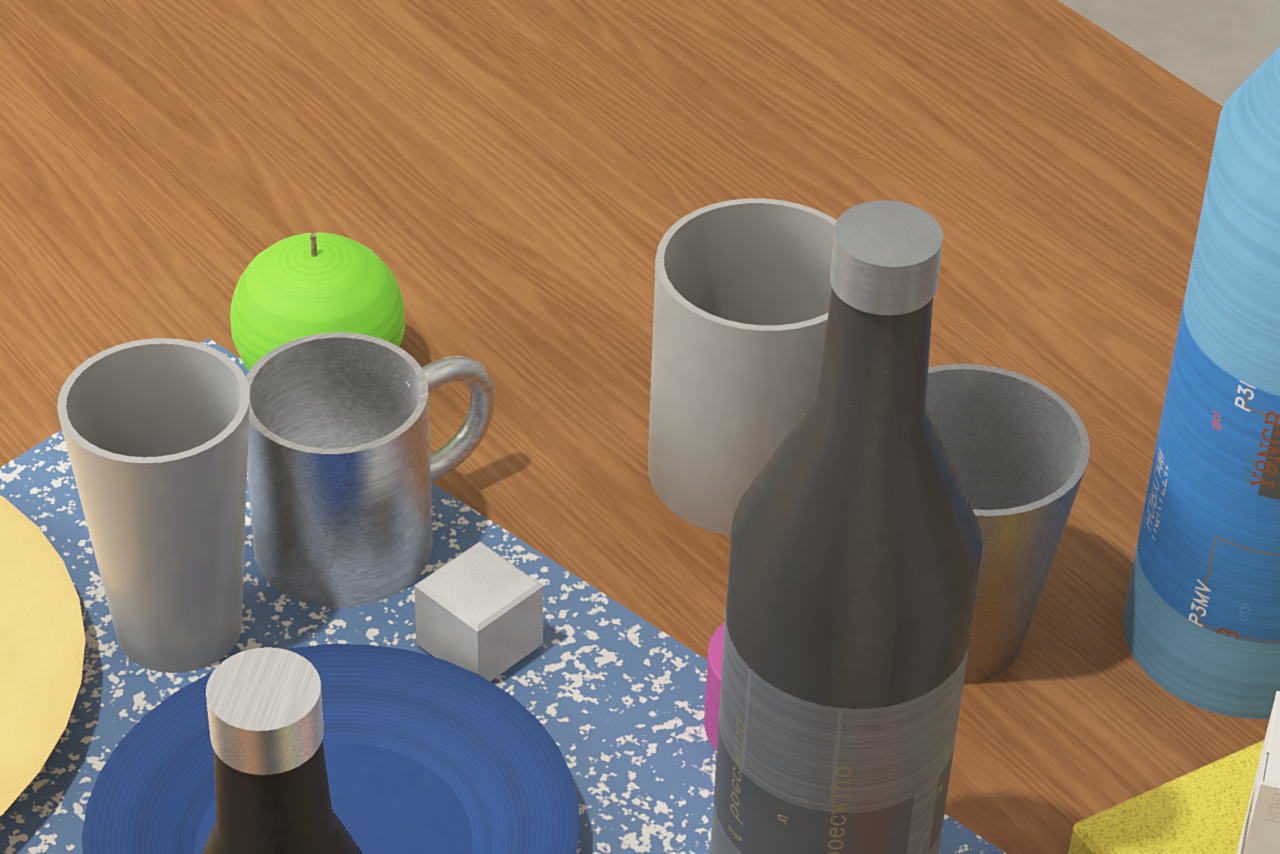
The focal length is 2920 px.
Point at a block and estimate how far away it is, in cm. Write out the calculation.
Location: (479, 612)
Opposite edges: (427, 651), (530, 577)
Apparent size = sqrt((530 - 427)^2 + (651 - 577)^2) = 127 px
Physical size: about 4.9 cm
Distance from the camera = focal length * physical size / apparent size = 2920 * 4.9 / 127 = 112.7 cm
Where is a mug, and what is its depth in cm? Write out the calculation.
Location: (359, 494)
Opposite edges: (371, 336), (371, 603)
Apparent size = 603 - 336 = 267 px
Physical size: about 10.2 cm
Distance from the camera = focal length * physical size / apparent size = 2920 * 10.2 / 267 = 111.6 cm
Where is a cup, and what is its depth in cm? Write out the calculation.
Location: (164, 503)
Opposite edges: (87, 525), (246, 484)
Apparent size = sqrt((246 - 87)^2 + (525 - 484)^2) = 164 px
Physical size: about 5.9 cm
Distance from the camera = focal length * physical size / apparent size = 2920 * 5.9 / 164 = 105.0 cm
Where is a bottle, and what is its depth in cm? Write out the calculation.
Location: (851, 582)
Opposite edges: (732, 522), (981, 539)
Apparent size = sqrt((981 - 732)^2 + (539 - 522)^2) = 250 px
Physical size: about 7.4 cm
Distance from the camera = focal length * physical size / apparent size = 2920 * 7.4 / 250 = 86.4 cm
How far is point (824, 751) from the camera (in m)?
0.890
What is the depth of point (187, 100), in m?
1.361
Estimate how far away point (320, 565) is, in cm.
110.0
